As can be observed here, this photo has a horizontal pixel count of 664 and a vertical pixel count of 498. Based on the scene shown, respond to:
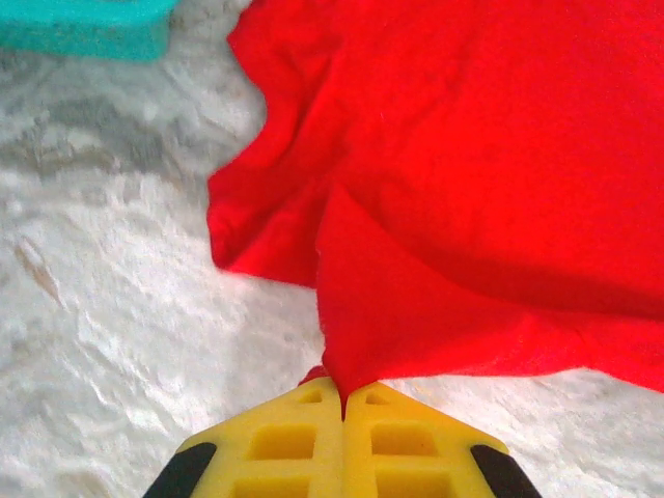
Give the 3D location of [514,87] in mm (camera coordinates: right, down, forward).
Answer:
(156, -143, 356)

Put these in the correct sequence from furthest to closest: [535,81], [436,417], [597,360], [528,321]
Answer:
[535,81], [597,360], [528,321], [436,417]

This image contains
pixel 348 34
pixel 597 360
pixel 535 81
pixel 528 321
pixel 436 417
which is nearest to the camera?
pixel 436 417

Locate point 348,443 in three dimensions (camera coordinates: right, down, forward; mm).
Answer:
(2, 30, 63)

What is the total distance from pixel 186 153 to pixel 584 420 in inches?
15.30

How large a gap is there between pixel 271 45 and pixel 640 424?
442 millimetres

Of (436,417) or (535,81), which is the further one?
(535,81)

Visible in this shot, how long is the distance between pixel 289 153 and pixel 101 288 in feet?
0.55

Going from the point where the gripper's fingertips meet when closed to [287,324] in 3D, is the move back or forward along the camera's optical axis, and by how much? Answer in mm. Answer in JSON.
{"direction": "forward", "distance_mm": 213}

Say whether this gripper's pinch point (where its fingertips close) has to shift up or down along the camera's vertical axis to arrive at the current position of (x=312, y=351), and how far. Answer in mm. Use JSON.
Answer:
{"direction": "down", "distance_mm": 41}

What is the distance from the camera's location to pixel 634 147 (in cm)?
37.3

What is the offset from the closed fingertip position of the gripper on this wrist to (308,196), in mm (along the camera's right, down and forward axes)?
(-23, -75, 212)

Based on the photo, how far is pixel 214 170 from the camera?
0.31 meters

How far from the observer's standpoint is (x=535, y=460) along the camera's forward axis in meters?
0.33

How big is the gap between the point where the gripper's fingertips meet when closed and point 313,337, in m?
0.22

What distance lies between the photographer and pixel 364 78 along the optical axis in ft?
1.09

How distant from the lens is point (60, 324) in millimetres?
280

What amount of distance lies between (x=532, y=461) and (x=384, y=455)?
33.5 centimetres

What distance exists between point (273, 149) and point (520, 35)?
24.9cm

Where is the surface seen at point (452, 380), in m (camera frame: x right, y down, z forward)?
(0.092, 0.103, 0.321)

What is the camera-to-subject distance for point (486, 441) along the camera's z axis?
6.3 centimetres

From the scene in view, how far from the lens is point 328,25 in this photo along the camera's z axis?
332 mm

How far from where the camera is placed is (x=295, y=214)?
0.30 metres

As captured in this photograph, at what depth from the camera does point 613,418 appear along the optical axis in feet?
1.12

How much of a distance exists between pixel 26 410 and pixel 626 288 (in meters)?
0.47

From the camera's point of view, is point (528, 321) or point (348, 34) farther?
point (348, 34)

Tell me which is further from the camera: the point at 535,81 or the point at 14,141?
the point at 535,81
